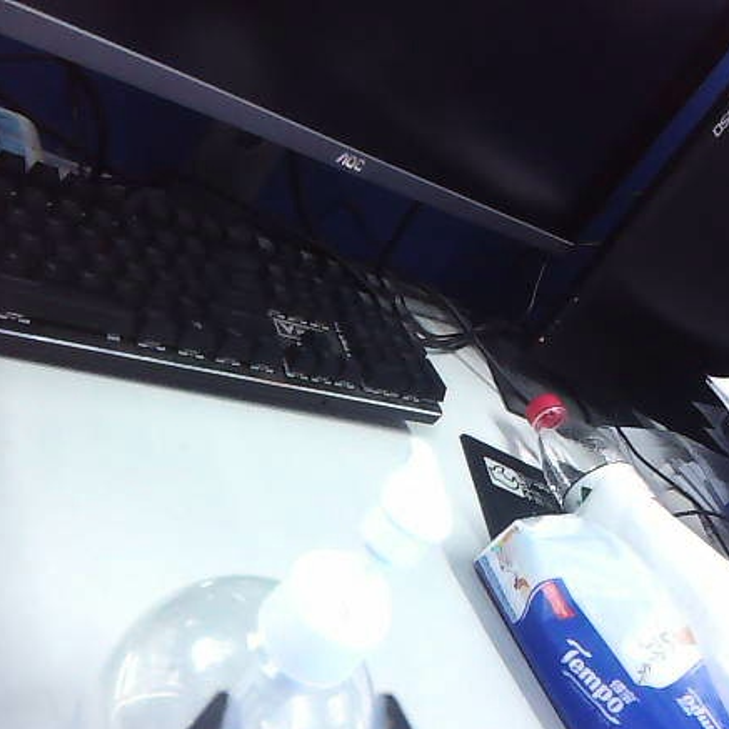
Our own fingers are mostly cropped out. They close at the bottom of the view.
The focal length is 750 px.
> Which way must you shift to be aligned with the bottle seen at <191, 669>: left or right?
Left.
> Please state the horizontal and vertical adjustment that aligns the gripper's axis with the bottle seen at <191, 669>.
Left by 43 millimeters, down by 85 millimeters.
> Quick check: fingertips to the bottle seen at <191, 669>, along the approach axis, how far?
Approx. 80 millimeters.
